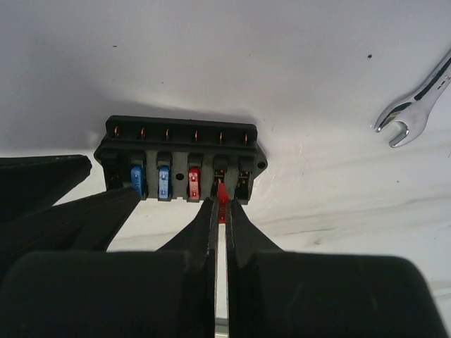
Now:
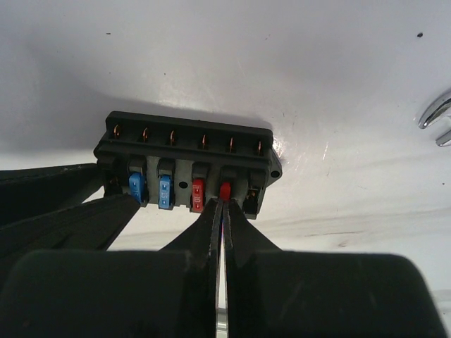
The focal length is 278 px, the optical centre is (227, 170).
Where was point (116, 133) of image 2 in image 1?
[116, 133]
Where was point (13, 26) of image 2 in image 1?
[29, 36]
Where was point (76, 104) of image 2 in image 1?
[78, 108]
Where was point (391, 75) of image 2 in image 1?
[350, 88]
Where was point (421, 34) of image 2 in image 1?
[370, 56]
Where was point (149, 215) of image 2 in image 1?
[138, 217]
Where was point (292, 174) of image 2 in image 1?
[272, 174]
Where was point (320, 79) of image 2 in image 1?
[294, 89]
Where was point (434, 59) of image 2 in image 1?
[381, 76]
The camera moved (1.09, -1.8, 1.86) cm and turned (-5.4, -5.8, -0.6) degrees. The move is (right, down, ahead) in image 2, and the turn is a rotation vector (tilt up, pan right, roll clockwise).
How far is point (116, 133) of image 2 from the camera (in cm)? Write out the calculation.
Same point in image 1: (116, 133)
Lens distortion: small
Corrected for the turn = (116, 133) rotated by (5.4, 5.8, 0.6) degrees = (146, 107)
Shift in x = 146 - 116 = 30 px
Pixels from centre = 146 - 227 = -81 px
Depth = (focal length * move right - pixels from centre * move ahead) / shift = (278 * 1.09 - (-81) * 1.86) / 30 = (303.02 - (-150.66)) / 30 = 453.68 / 30 = 15.1 cm
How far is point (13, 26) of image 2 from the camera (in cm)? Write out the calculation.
Same point in image 1: (29, 36)
Lens distortion: small
Corrected for the turn = (29, 36) rotated by (5.4, 5.8, 0.6) degrees = (62, 10)
Shift in x = 62 - 13 = 49 px
Pixels from centre = 62 - 227 = -165 px
Depth = (focal length * move right - pixels from centre * move ahead) / shift = (278 * 1.09 - (-165) * 1.86) / 49 = (303.02 - (-306.9)) / 49 = 609.92 / 49 = 12.4 cm
